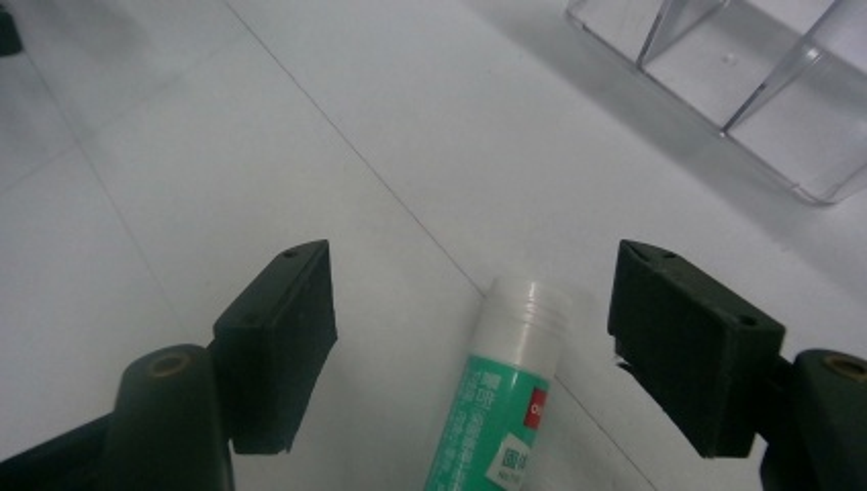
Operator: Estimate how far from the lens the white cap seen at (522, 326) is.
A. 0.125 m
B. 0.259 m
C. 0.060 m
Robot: A
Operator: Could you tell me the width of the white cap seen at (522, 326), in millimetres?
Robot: 24 mm
